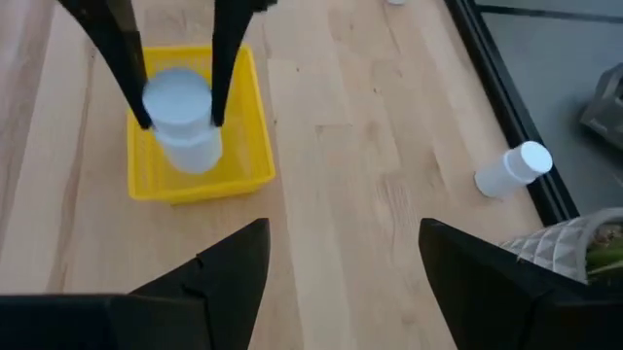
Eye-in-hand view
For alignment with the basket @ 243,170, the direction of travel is left.
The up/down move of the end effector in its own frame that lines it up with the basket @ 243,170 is 52 millimetres down.
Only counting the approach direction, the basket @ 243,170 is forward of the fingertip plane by 209 millimetres.
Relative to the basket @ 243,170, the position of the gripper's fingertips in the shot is lower.
